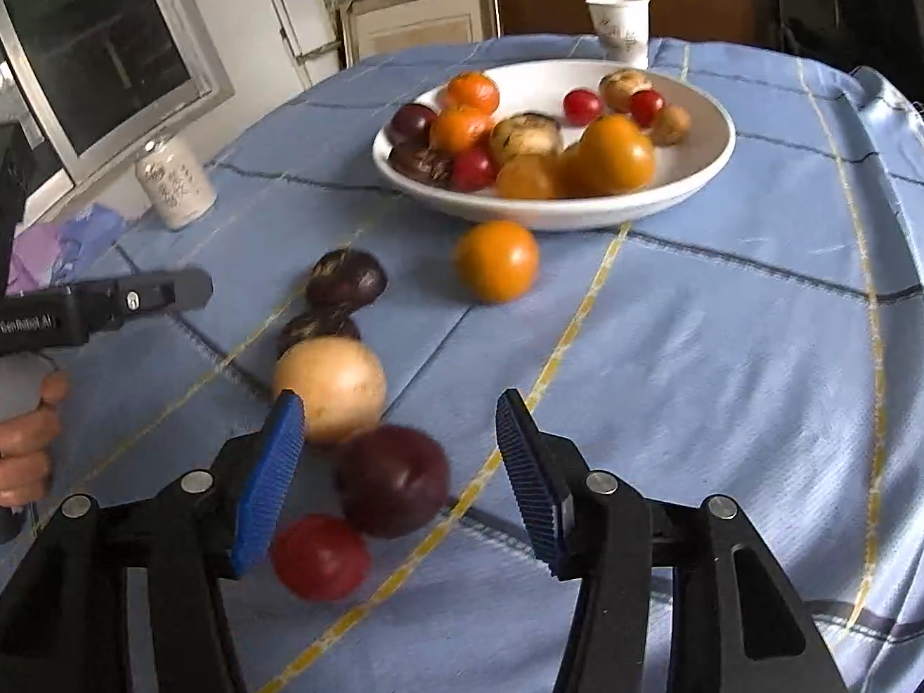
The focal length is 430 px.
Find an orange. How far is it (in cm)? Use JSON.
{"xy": [495, 256], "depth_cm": 18.4}
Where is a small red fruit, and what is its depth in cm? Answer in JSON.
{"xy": [580, 103], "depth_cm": 28.4}
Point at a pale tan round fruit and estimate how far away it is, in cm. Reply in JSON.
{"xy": [338, 379], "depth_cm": 16.1}
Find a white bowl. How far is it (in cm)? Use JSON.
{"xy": [573, 214], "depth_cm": 18.6}
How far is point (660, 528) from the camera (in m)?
0.065
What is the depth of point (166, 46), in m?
1.131
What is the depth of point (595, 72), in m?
0.328
